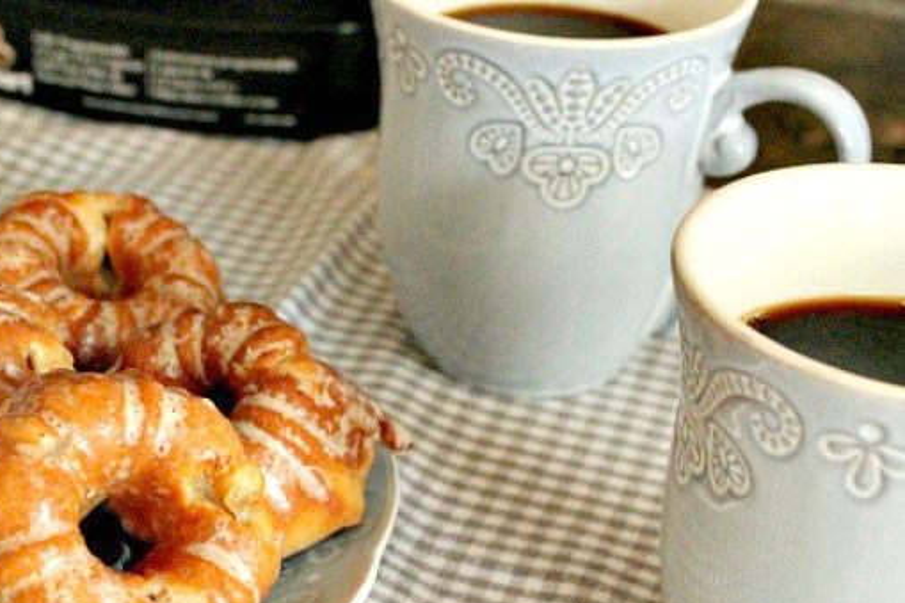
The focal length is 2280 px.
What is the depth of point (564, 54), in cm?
55.6
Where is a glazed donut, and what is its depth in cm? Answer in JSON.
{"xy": [48, 555], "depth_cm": 47.1}
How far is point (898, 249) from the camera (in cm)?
50.5
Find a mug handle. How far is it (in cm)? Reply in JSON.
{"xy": [742, 137], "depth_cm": 59.6}
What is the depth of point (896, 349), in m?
0.485
